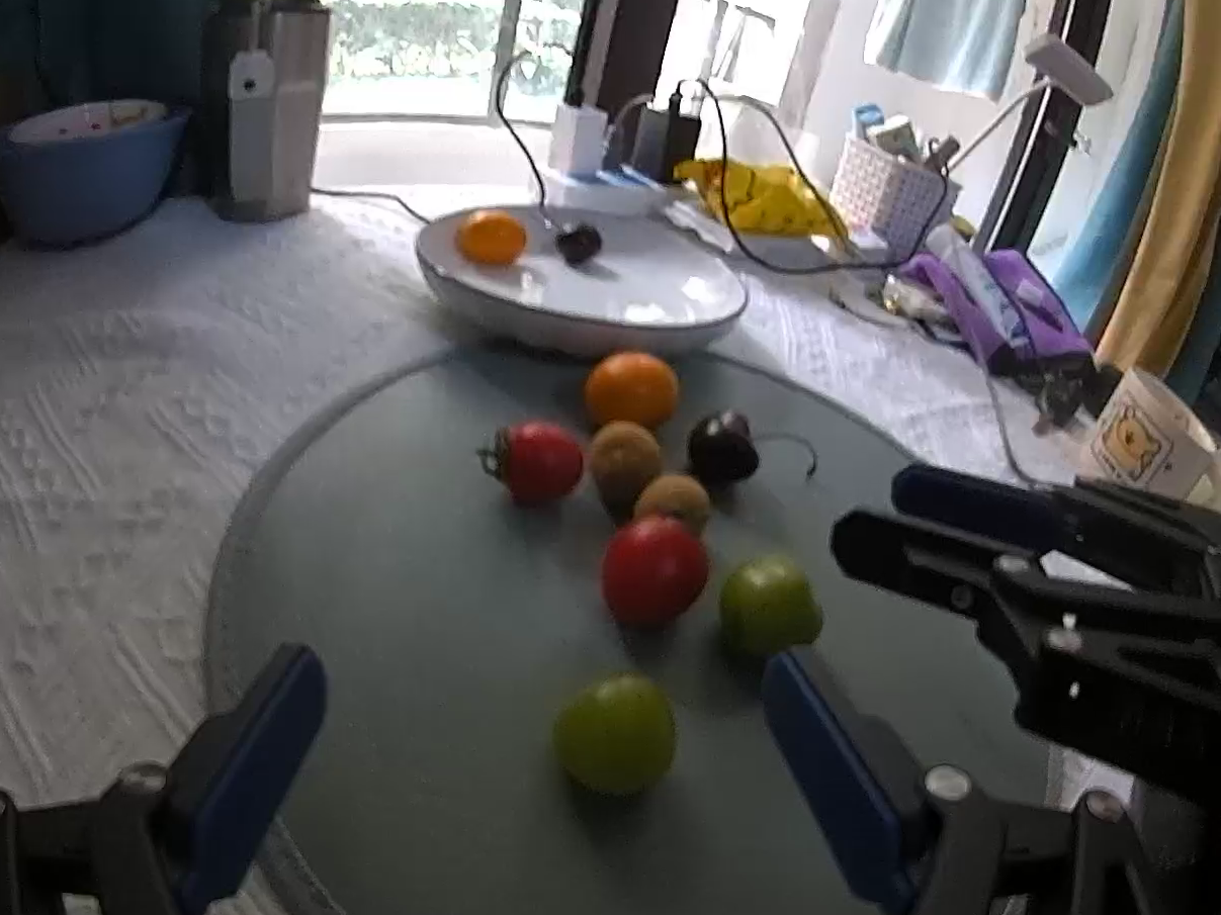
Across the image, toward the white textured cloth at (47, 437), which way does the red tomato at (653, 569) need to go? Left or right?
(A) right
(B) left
B
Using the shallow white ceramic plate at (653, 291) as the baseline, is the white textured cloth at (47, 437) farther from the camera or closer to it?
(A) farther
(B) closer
B
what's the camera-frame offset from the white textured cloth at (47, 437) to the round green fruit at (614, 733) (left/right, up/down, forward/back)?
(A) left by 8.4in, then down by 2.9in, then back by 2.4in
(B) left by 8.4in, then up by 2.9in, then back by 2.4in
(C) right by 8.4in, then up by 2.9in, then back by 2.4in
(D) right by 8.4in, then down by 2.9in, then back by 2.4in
D
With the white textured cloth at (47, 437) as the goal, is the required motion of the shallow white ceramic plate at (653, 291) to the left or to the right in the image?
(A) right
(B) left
B
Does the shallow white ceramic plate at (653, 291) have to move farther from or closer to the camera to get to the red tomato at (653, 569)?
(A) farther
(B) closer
B
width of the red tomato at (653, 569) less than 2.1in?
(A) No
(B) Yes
B
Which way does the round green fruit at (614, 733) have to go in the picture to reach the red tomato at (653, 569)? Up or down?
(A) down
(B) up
B
